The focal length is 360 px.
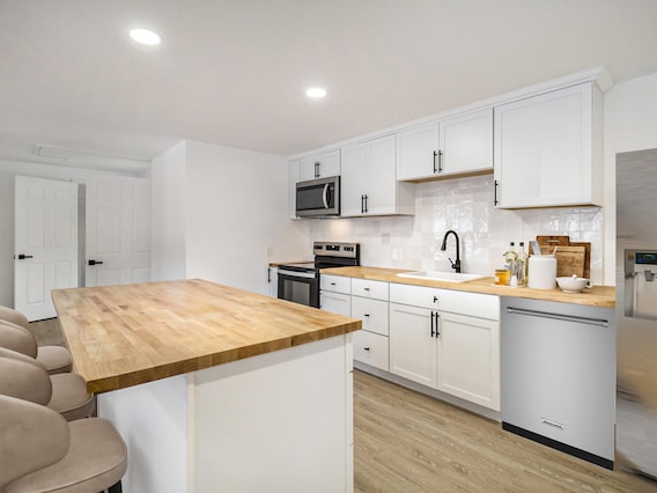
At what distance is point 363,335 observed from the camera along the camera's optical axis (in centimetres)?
333

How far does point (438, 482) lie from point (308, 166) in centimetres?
356

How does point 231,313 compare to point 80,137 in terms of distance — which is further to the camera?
point 80,137

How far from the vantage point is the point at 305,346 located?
1.36m

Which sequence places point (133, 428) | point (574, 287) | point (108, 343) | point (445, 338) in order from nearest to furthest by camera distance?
point (108, 343) < point (133, 428) < point (574, 287) < point (445, 338)

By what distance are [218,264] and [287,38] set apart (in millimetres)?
2854

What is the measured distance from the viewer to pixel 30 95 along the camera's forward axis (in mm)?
2733

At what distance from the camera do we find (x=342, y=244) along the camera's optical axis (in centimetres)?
442

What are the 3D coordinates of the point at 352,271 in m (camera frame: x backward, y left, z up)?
(-3.67, -0.24, -0.25)

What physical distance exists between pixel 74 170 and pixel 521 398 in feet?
22.2

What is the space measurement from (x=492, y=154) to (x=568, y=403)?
175cm

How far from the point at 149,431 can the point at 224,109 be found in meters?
2.46

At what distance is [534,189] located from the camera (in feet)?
8.28

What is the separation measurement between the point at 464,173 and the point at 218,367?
2.55 m

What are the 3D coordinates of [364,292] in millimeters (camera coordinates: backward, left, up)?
(-3327, -334, -418)

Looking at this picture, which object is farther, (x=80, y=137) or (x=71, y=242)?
(x=71, y=242)

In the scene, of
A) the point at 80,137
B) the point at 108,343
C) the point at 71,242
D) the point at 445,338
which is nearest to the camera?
the point at 108,343

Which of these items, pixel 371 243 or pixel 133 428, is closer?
pixel 133 428

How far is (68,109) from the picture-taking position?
3033 millimetres

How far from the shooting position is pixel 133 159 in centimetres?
510

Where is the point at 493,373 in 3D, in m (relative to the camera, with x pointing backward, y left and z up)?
(-2.44, -1.11, -0.85)

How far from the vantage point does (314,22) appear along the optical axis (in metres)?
1.78

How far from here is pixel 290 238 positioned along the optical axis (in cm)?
490
